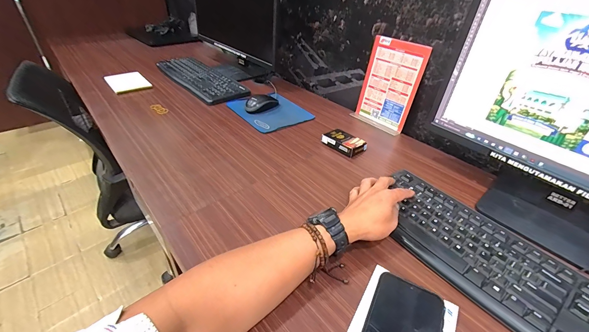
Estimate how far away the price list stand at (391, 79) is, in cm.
70.4
